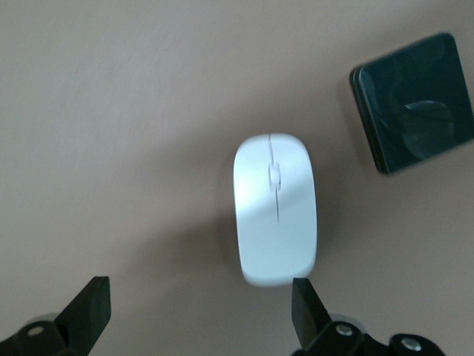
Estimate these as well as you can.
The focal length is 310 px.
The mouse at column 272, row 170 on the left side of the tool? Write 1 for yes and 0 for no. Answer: 0
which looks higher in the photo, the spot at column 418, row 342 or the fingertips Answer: The fingertips
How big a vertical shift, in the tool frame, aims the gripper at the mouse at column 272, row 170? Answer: Up by 5.7 cm
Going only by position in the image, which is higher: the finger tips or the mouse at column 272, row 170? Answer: The mouse at column 272, row 170
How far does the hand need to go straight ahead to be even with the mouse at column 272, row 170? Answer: Around 4.4 cm
